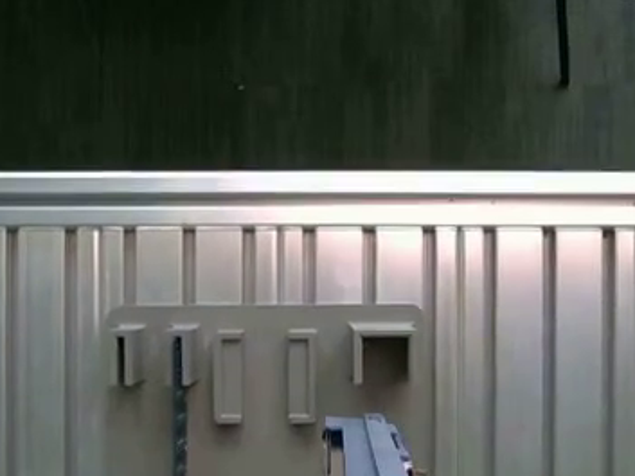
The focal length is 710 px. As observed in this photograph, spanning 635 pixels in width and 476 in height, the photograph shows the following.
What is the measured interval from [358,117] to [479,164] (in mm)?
233

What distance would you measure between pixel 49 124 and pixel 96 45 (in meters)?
0.17

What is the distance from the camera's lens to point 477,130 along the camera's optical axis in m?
1.29

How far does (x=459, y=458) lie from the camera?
1.501 feet

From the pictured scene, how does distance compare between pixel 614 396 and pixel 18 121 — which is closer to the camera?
pixel 614 396

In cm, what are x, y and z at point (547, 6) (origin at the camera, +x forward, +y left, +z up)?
(130.7, -41.8, 41.9)

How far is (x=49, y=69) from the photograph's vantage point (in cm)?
132.9

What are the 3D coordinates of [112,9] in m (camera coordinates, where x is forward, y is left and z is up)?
(1.333, 0.373, 0.415)

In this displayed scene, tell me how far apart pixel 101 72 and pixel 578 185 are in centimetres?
106.1

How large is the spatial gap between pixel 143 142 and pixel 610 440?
1043mm

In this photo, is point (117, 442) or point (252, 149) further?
point (252, 149)

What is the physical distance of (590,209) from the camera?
46.6cm

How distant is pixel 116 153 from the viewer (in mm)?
1313

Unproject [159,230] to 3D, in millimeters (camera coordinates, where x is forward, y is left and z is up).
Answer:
(472, 104, 4)

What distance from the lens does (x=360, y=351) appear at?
42.0 centimetres

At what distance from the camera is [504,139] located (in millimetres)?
1291

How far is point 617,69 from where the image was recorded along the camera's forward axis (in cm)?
129.6

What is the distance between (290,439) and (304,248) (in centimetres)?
12.4

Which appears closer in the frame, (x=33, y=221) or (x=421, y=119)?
(x=33, y=221)

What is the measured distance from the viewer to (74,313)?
18.52 inches

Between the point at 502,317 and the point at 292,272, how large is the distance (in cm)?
14.1
